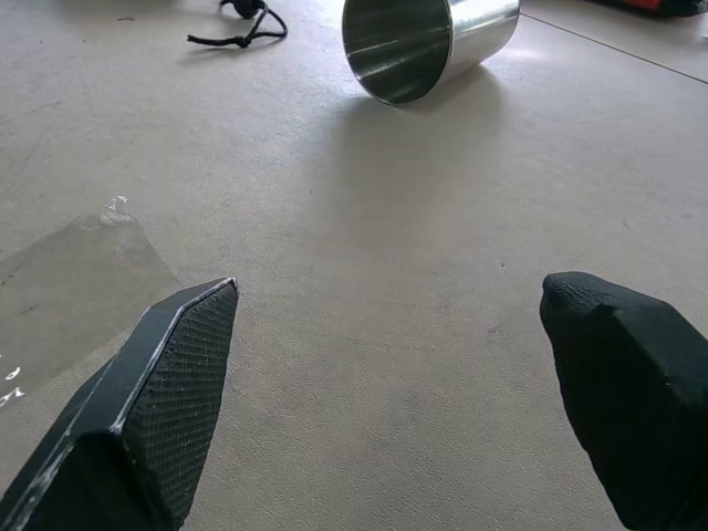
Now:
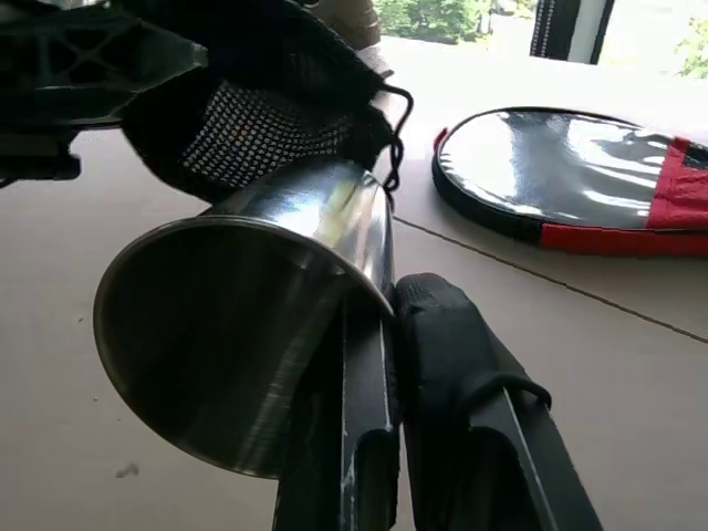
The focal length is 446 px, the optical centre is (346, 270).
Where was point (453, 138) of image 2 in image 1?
out of view
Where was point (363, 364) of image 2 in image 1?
moved
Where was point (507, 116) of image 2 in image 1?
out of view
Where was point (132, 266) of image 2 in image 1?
on the gripper
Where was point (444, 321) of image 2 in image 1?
on the gripper
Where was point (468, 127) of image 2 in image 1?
out of view
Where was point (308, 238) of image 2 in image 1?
moved
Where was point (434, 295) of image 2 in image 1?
on the gripper
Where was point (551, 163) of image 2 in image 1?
out of view
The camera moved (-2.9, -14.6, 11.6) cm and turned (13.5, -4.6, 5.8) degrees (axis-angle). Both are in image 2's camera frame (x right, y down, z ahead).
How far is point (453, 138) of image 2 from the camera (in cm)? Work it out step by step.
Match in image 1: out of view, so can't triangulate
Depth by eye ≈ 37.9 cm
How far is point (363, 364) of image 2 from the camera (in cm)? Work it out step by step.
Match in image 1: it moved, so can't triangulate
Depth by eye ≈ 6.3 cm
